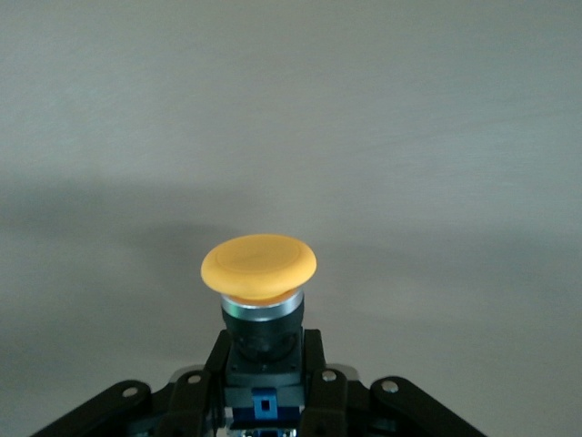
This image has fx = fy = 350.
Give me the range from the camera to the button at <258, 267>. I need it in centimetres. Just the number.
12
Give me the range from the camera to the point at <367, 79>. I need it in centimetres. Just the number.
20
Give me the range from the camera to the point at <148, 33>. I need it in centimetres. Just the number.
19
Give me the range from the camera to the point at <405, 349>. I need it in centimetres. Just the number.
22
Give me the range from the camera to the point at <468, 360>. I need it in centimetres. Just the number.
22
Give me the range from the camera to the point at <540, 191>. I need it in centimetres. Just the number.
21
